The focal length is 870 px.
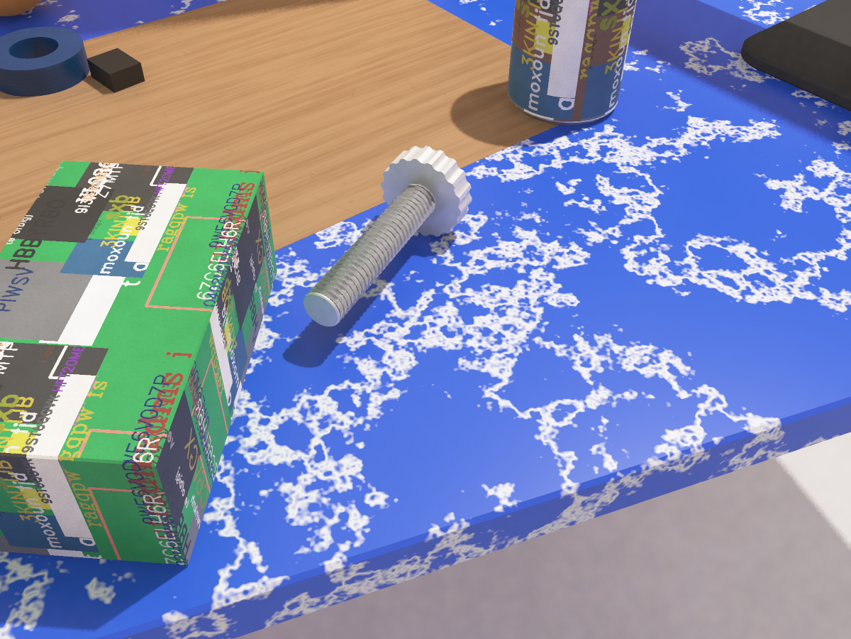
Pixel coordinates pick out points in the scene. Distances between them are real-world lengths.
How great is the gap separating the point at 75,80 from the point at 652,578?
833 millimetres

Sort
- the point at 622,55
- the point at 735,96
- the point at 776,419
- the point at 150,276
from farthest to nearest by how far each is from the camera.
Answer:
1. the point at 735,96
2. the point at 622,55
3. the point at 776,419
4. the point at 150,276

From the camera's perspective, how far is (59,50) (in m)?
0.586

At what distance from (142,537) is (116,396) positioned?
5.4 centimetres

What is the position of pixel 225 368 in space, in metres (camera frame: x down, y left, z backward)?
(0.021, 0.084, -0.362)

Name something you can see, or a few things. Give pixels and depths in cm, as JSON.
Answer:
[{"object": "bolt", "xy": [416, 203], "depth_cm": 44.6}, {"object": "block", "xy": [115, 69], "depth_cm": 57.8}]

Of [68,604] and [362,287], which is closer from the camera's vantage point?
[68,604]

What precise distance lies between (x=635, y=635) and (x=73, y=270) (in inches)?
32.93

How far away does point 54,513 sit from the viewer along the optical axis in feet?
1.014

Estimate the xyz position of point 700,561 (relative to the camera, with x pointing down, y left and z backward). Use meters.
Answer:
(0.297, -0.337, -1.062)

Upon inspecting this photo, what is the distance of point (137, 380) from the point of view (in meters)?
0.311

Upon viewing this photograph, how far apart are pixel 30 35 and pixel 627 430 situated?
491 mm

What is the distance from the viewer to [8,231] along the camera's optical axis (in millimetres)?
473

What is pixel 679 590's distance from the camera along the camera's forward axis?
1.034 metres

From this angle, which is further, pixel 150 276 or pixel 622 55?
pixel 622 55

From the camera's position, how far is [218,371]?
35.3cm

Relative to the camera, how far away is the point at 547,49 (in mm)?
527

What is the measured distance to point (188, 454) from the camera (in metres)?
0.320
